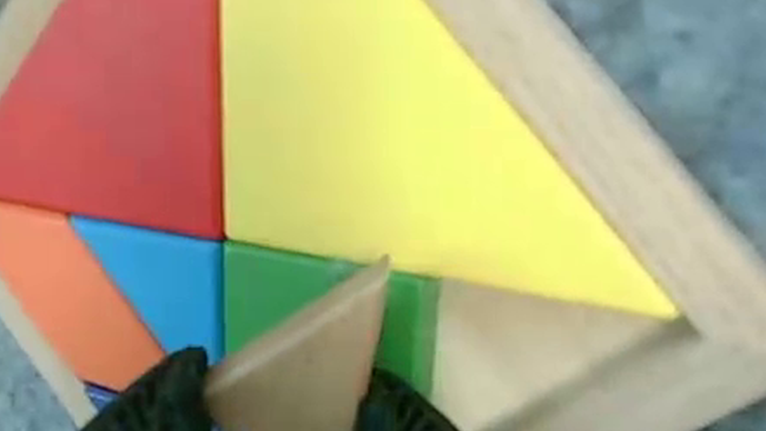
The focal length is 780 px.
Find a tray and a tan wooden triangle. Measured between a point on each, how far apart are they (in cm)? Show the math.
Tray: pixel (714, 282), depth ≈ 9.6 cm
Tan wooden triangle: pixel (297, 386), depth ≈ 11.4 cm
Difference across the image ≈ 5.4 cm
Depth difference = 11.4 - 9.6 = 1.8 cm
Total distance = √(difference across the image² + depth difference²) = √(5.4² + 1.8²) = 5.7 cm
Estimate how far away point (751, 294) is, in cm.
9.4
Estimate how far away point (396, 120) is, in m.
0.110
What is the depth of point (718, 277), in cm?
9.6
